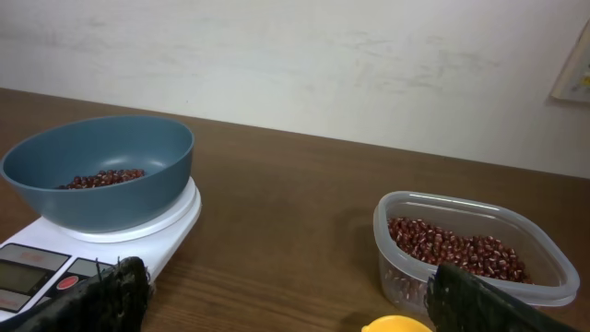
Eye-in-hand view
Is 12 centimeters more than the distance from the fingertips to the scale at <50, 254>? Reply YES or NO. NO
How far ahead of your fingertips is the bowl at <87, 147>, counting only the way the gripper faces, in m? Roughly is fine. Estimated 0.26 meters.
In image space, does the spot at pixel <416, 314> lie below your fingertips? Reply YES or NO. YES.
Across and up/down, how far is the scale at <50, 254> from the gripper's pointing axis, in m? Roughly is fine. Move 0.23 meters left and 0.12 meters down.
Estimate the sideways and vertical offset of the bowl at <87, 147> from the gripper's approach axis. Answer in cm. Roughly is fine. You'd move 25 centimeters left and 6 centimeters down.
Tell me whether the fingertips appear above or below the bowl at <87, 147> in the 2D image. The fingertips appear below the bowl at <87, 147> in the 2D image.
